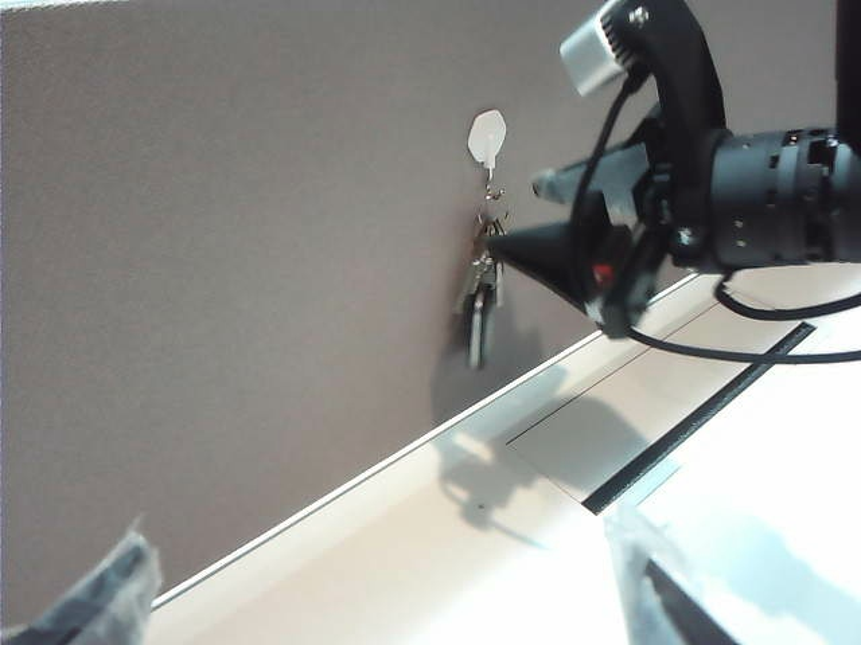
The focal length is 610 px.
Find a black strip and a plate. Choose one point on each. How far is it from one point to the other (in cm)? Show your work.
Black strip: at (700, 425), depth ≈ 52.2 cm
Plate: at (486, 136), depth ≈ 37.8 cm
Offset in the image plane ≈ 28.0 cm
Depth offset = 52.2 − 37.8 = 14.4 cm
Straight-line distance = √(offset in the image plane² + depth offset²) = √(28.0² + 14.4²) = 31.5 cm
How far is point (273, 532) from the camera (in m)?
0.430
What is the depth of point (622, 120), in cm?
46.3
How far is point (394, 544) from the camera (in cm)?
42.8
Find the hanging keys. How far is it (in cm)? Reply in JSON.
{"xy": [480, 289], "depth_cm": 43.9}
